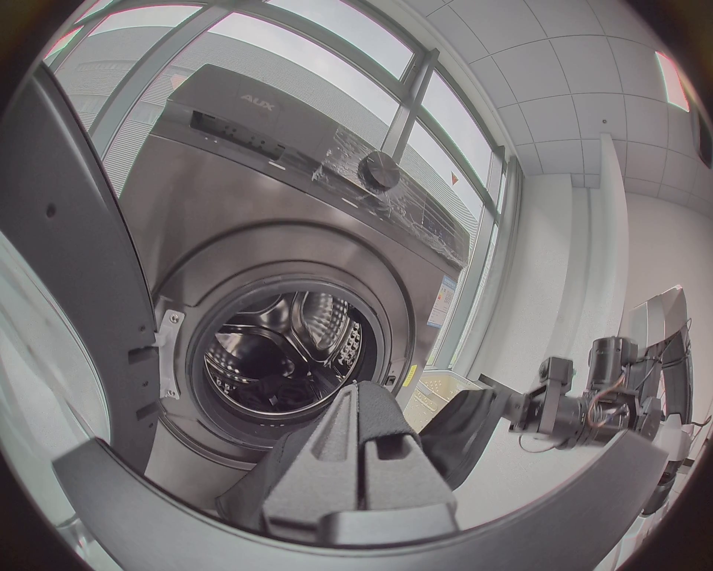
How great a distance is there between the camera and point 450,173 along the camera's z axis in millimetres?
1494

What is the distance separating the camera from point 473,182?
165.9cm

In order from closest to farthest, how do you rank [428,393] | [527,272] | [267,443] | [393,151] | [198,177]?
[198,177], [267,443], [428,393], [393,151], [527,272]

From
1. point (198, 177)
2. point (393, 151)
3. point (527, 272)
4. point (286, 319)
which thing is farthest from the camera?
point (527, 272)

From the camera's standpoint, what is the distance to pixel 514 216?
189.0 cm

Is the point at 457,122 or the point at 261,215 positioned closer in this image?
the point at 261,215

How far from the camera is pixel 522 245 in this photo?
1.886 metres

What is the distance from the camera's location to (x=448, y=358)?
6.123 feet

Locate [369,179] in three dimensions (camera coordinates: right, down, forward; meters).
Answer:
(0.018, -0.145, 0.246)

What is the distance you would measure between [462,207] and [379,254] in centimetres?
186.3

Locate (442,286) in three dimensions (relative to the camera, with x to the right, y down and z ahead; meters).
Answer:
(0.181, 0.003, 0.386)

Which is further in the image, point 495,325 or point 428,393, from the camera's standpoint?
point 495,325

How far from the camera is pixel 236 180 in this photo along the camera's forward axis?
0.176 m

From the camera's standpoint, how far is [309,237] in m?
0.240

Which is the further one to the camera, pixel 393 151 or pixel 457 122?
pixel 457 122

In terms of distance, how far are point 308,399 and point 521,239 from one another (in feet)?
9.019

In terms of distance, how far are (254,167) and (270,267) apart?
0.390ft

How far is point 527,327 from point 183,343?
2.626m

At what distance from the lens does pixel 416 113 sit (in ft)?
3.384

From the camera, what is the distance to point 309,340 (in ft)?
1.933

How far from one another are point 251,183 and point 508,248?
254.6 centimetres

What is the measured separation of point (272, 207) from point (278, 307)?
1.174 feet

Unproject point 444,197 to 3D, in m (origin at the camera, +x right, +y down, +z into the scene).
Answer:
(0.756, -0.746, 1.486)
